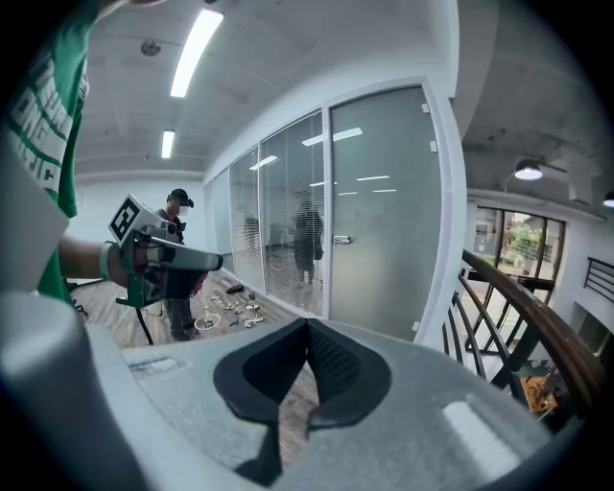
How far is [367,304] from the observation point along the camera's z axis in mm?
1233

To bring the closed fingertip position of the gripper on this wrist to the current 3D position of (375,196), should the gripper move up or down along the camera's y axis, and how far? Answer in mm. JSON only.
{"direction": "up", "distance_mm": 459}

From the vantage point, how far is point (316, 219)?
4.635ft

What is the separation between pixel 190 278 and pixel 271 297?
2078 millimetres

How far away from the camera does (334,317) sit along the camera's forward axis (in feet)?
4.875

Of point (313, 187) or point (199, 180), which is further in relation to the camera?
point (199, 180)

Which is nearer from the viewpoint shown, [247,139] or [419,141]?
[419,141]

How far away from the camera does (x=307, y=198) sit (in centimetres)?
143.8

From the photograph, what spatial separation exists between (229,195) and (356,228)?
2462 millimetres

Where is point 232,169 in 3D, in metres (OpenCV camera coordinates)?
(-1.442, -1.453, 2.330)

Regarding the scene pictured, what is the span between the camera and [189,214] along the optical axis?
137.01 inches

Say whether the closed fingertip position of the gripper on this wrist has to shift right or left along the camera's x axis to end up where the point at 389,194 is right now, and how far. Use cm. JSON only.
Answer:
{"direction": "right", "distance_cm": 61.5}

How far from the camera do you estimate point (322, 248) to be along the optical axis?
141.7 cm

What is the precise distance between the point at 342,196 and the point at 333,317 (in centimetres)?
125.6

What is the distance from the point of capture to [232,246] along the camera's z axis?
8.777 ft

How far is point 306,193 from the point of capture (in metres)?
1.435

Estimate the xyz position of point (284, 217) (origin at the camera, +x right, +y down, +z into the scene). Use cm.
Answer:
(-30.3, -35.4, 167.5)

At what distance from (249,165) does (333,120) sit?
1.424m

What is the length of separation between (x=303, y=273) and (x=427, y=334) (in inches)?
51.90

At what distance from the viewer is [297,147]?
1.402 m

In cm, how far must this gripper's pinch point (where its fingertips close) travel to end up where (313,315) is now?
170.1

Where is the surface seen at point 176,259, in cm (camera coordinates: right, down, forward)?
(-16.8, 1.5, 14.4)

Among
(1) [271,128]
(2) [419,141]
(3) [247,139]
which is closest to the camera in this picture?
(2) [419,141]

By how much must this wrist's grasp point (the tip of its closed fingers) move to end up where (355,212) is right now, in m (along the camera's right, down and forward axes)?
(0.391, -0.349, 1.080)

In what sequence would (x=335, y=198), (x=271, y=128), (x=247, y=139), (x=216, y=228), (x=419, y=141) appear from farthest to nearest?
(x=216, y=228)
(x=247, y=139)
(x=271, y=128)
(x=335, y=198)
(x=419, y=141)

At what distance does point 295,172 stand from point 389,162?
938 millimetres

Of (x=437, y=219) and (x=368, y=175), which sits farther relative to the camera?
(x=368, y=175)
